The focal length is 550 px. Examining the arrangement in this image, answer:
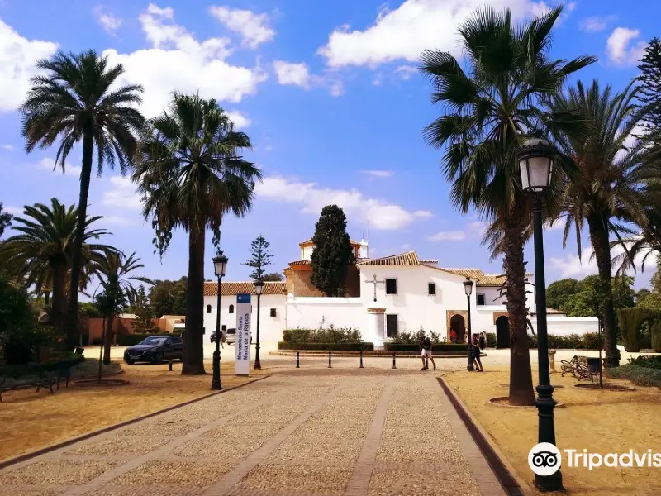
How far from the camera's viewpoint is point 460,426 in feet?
32.0

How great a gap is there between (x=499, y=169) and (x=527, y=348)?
163 inches

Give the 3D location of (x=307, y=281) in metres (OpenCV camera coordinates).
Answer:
(-2.30, 3.40, 55.72)

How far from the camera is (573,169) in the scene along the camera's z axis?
482 inches

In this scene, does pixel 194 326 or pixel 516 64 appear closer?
pixel 516 64

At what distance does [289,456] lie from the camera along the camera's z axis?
7.42 metres

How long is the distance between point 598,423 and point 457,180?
5.96 m

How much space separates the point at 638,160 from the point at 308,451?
15.7m

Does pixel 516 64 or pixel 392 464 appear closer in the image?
pixel 392 464

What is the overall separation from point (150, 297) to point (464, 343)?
46974mm

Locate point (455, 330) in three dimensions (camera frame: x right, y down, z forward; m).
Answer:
(10.68, 7.02, 46.60)

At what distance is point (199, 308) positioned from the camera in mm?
20781

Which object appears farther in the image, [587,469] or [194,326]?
[194,326]

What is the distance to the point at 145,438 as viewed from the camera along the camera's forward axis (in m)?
8.83

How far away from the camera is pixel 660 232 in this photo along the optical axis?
62.0ft

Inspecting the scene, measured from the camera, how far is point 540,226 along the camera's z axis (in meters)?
6.89

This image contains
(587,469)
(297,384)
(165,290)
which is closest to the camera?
(587,469)

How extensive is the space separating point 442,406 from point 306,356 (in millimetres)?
21695

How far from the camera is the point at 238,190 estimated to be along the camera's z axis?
807 inches

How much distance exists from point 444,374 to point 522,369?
9484 millimetres

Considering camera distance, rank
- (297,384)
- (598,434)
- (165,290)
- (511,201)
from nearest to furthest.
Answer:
(598,434) → (511,201) → (297,384) → (165,290)

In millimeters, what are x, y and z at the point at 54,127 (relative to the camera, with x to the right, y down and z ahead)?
(-11477, -4994, 23046)

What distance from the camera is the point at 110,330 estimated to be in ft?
84.0
